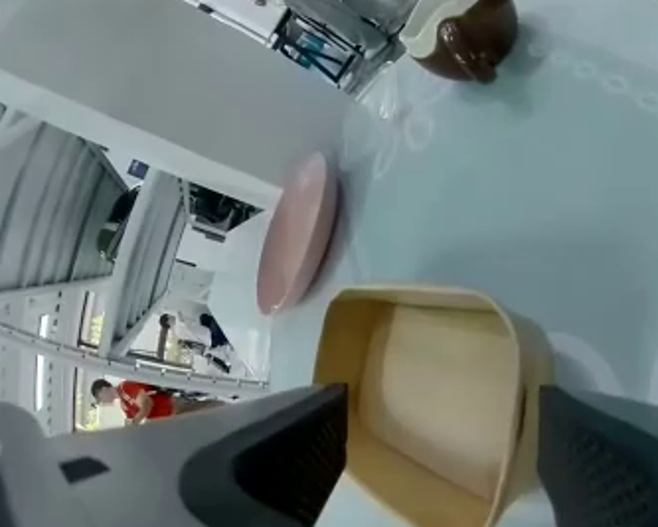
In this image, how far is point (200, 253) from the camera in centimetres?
349.9

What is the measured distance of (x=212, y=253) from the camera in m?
3.47

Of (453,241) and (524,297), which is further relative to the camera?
(453,241)

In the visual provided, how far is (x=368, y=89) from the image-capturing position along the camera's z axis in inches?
16.41

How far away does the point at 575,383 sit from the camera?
10.3 cm

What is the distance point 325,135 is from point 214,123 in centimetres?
20.6

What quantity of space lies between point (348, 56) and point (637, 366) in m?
3.03

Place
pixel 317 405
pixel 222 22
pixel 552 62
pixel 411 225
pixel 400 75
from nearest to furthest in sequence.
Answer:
1. pixel 317 405
2. pixel 552 62
3. pixel 411 225
4. pixel 400 75
5. pixel 222 22

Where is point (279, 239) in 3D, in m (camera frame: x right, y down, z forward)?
(-0.086, -0.040, 0.539)

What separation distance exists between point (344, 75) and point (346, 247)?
2669 millimetres

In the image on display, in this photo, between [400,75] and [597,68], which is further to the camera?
[400,75]

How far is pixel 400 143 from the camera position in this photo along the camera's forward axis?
29.9 centimetres

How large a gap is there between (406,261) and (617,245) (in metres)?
0.17

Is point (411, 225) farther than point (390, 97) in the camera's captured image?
No

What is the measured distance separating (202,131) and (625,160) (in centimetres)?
55.8

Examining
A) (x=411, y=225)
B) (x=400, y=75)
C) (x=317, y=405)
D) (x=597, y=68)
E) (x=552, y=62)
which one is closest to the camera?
(x=317, y=405)

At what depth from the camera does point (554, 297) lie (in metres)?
0.12

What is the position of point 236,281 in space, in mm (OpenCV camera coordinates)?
(-467, 90, 1565)

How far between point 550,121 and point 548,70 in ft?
0.16

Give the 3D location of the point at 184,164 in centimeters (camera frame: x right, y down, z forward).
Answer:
(-27.8, -17.6, 55.8)

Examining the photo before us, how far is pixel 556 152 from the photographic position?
0.13 metres

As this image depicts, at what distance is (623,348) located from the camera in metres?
0.09

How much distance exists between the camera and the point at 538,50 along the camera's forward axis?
15.3 centimetres
